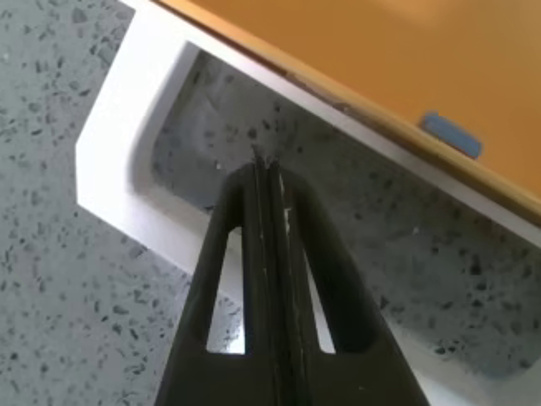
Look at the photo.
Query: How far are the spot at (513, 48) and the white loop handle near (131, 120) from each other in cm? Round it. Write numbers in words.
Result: Ten centimetres
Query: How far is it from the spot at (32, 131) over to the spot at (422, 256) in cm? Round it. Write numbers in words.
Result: Thirteen centimetres
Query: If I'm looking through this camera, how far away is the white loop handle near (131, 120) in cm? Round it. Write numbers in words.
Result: Thirteen centimetres
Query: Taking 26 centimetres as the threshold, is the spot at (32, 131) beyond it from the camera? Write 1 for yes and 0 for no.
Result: 0
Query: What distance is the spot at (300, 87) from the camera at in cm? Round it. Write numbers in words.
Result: Eleven centimetres
